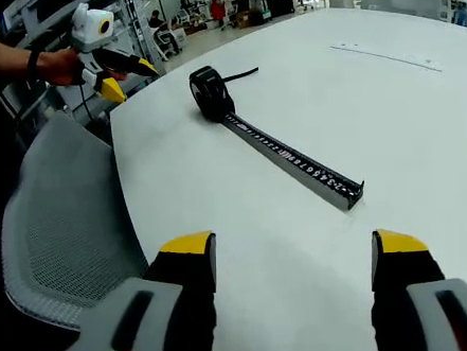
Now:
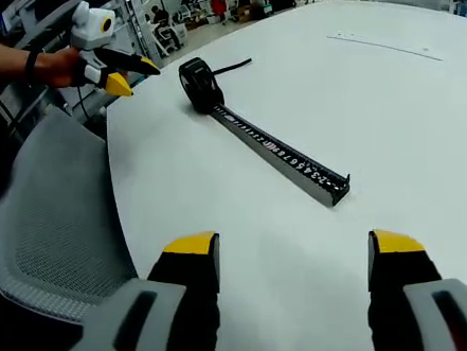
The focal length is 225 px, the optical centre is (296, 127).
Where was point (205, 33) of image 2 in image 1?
[205, 38]
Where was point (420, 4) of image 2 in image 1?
[420, 13]
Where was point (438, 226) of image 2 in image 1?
[443, 227]
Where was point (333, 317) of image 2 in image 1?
[352, 312]
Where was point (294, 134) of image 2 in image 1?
[307, 142]
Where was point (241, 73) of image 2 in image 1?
[249, 81]
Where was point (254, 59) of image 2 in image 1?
[261, 68]
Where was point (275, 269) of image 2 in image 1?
[296, 271]
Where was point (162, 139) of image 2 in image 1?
[172, 146]
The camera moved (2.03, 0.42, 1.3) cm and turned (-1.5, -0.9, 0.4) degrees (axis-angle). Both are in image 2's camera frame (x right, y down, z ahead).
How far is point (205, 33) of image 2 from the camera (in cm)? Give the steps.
In image 1: (205, 38)
Lens distortion: too large to triangulate
Estimated depth ≈ 438.6 cm
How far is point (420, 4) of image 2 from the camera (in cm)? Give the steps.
In image 1: (420, 13)
Lens distortion: too large to triangulate
Estimated depth ≈ 81.9 cm
